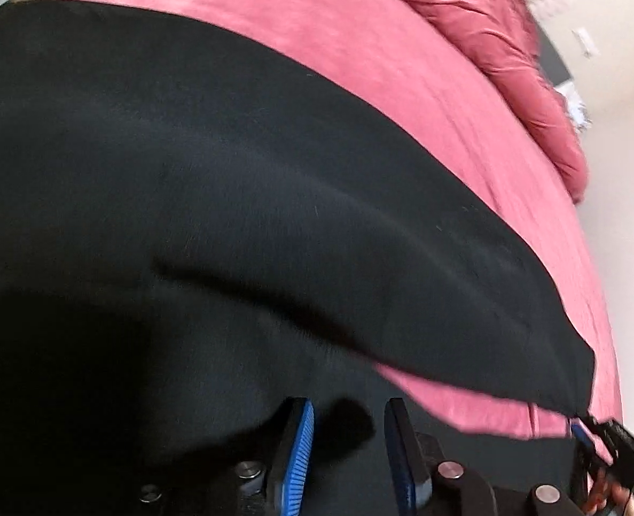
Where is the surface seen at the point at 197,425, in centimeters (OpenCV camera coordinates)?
(-4.0, 5.1, 9.1)

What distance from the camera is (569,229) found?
803mm

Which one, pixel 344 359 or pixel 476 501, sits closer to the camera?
pixel 476 501

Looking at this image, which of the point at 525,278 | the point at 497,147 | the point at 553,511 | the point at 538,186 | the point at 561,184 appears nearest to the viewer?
the point at 553,511

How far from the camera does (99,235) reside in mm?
92

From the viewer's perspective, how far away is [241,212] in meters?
0.125

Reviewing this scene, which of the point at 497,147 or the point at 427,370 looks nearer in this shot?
the point at 427,370

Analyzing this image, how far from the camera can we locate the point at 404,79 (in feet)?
1.211

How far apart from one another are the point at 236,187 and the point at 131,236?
4.6 centimetres

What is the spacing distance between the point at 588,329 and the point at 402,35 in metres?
0.739

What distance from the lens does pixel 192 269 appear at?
0.107 metres

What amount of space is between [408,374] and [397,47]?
1.562ft

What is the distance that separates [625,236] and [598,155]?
75.0 cm

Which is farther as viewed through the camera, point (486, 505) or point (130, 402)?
point (130, 402)

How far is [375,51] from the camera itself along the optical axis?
36.4cm

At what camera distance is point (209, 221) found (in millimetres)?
115

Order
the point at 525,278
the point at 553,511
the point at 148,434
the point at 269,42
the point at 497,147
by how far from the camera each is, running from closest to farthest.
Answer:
the point at 553,511
the point at 148,434
the point at 269,42
the point at 525,278
the point at 497,147

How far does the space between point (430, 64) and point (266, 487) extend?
63.0 cm

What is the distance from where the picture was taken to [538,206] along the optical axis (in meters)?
0.573

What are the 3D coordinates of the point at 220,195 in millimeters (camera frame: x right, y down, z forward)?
(-36, -24, 121)

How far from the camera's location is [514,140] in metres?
0.701

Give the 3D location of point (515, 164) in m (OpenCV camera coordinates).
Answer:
(0.393, -0.208, 0.572)
